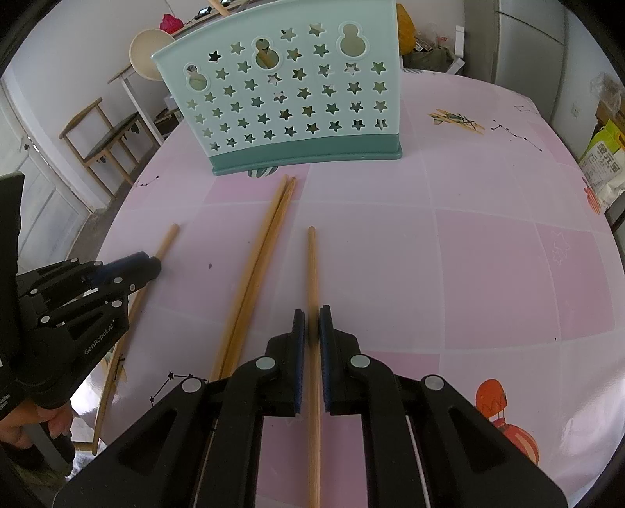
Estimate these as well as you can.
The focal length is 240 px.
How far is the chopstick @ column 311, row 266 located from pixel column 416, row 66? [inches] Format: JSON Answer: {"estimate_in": 69.4}
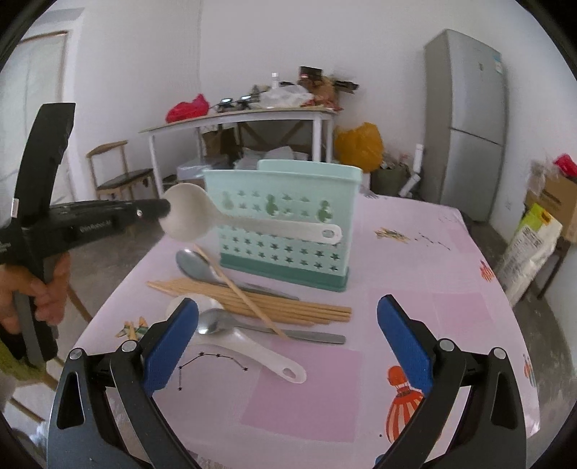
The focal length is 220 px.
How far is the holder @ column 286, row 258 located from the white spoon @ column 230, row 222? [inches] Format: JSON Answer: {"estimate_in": 4.1}
